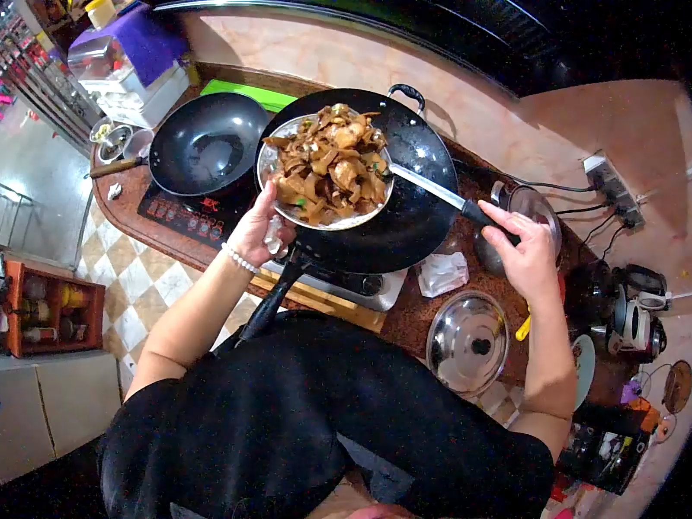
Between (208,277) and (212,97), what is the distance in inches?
26.73

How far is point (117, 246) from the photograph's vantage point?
3.986 feet

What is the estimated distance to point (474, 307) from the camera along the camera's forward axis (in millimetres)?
698

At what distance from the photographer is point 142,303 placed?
3.896ft

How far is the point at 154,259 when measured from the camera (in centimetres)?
127.0

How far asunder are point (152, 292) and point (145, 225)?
84.9cm

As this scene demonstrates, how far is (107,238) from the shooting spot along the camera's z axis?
128.6cm

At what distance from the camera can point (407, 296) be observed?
26.40 inches

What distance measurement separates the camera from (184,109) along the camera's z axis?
640mm

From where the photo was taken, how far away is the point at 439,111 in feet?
2.00

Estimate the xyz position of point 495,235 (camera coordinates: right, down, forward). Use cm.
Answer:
(18.3, -3.0, 28.6)

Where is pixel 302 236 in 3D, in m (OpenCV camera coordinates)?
(-0.077, -0.042, 0.471)

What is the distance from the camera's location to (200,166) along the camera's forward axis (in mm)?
611

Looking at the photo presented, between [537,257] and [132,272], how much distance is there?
1735 mm

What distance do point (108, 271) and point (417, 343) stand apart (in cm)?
167.8

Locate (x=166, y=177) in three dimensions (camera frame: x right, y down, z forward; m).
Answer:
(-0.488, -0.234, 0.590)

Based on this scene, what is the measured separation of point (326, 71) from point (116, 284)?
5.161ft
